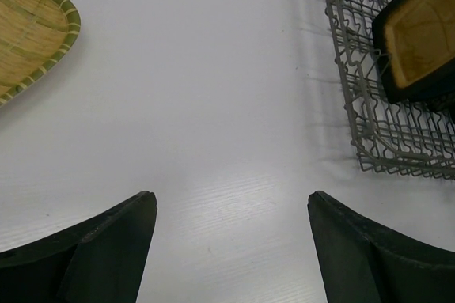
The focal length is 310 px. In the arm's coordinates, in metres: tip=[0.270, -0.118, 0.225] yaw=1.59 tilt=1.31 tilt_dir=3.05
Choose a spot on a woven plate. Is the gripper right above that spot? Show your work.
Woven plate: pixel (33, 21)
Spot straight below the gripper: (161, 248)
Error right in the image ~ -0.168 m
Error up in the image ~ 0.232 m
Image right, in the arm's axes = (cos(yaw), sin(yaw)) = (cos(1.59), sin(1.59)) = (-0.019, 1.000)
Image up, in the arm's axes = (-sin(yaw), cos(yaw)) = (-1.000, -0.019)
Move = error right * image right + error up * image up = -0.168 * (-0.019, 1.000) + 0.232 * (-1.000, -0.019) = (-0.229, -0.172) m
New position = tip + move = (0.270, -0.118) + (-0.229, -0.172) = (0.041, -0.290) m
Length of the move = sqrt((-0.229)**2 + (-0.172)**2) = 0.286 m
Lined up (within 0.02 m)? 0.286 >= 0.02, so no
